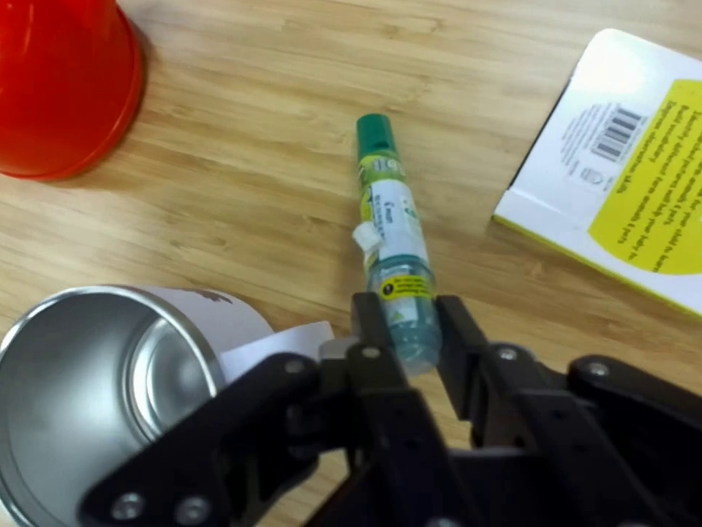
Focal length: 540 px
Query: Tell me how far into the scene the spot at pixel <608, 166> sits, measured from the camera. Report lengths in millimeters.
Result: 229 millimeters
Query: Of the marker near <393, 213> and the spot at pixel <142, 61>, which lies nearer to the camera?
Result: the marker near <393, 213>
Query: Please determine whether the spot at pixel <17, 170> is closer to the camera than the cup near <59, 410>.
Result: no
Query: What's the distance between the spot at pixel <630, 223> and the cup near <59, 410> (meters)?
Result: 0.247 meters
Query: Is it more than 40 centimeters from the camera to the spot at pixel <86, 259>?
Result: no
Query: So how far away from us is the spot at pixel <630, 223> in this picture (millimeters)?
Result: 226 millimeters
